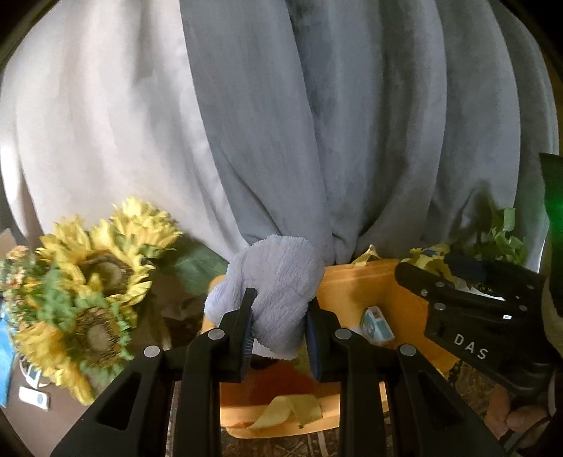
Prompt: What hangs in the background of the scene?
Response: Grey and white curtains

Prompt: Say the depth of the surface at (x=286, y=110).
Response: 19.9 cm.

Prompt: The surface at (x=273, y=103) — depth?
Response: 19.6 cm.

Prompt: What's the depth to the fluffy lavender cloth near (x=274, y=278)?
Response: 9.7 cm.

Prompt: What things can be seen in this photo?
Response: A black gripper, a fluffy cloth, an orange container, artificial sunflowers, curtains and a white power strip or adapter are in view.

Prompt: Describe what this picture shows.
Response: A black gripper holds a fluffy pale cloth over an orange container, with yellow sunflowers to the left and curtains behind.

